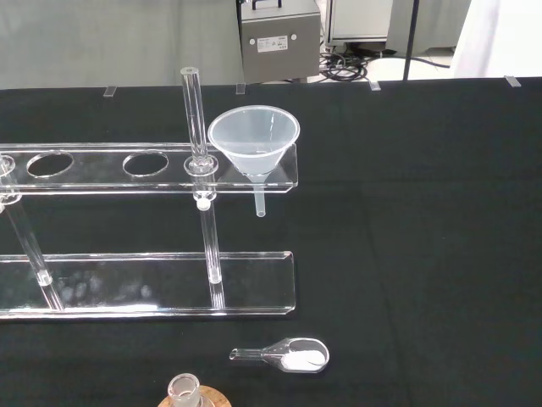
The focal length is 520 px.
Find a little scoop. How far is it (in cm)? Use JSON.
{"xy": [284, 355], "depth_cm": 54.8}
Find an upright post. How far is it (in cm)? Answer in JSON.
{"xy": [196, 119], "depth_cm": 49.3}
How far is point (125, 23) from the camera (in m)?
1.666
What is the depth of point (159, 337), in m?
0.588
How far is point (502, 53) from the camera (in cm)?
140.6
